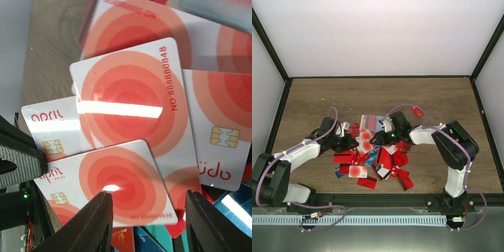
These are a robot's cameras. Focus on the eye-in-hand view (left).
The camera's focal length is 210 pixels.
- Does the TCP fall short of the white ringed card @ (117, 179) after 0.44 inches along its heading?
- yes
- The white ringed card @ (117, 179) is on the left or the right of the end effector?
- left
